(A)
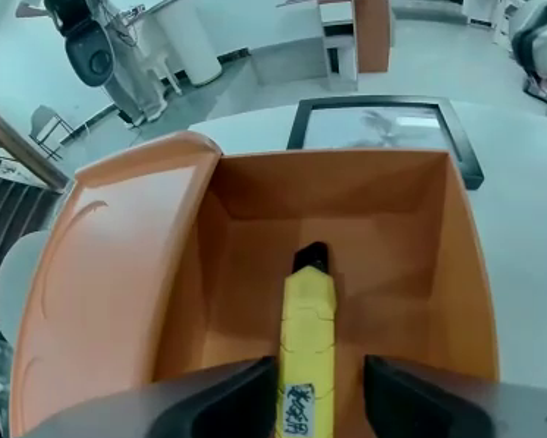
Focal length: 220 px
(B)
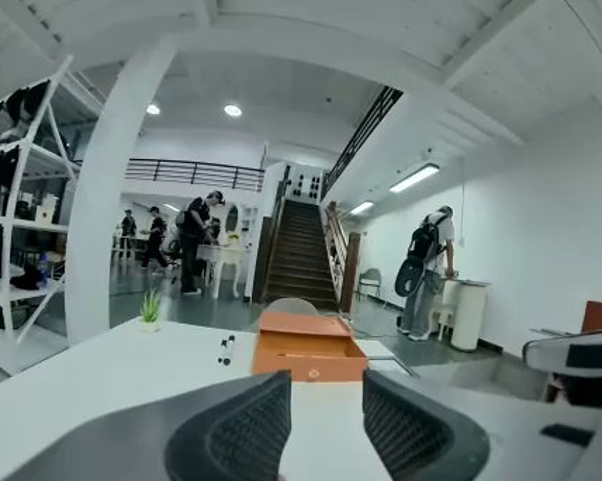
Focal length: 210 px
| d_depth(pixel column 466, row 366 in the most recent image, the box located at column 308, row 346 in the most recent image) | 35.9 inches |
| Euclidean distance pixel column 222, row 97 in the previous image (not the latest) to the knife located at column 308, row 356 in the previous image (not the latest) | 73.0 inches |
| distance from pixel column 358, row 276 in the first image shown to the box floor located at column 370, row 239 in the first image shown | 1.0 inches |
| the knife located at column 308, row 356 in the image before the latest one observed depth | 3.5 inches |
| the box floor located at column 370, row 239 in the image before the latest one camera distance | 5.0 inches |
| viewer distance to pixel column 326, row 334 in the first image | 3.6 inches |
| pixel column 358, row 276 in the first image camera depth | 4.6 inches |
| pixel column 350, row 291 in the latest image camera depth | 128.8 inches |
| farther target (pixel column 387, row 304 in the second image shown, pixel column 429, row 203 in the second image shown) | pixel column 387, row 304 in the second image shown |
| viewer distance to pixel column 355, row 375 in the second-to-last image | 3.6 inches |
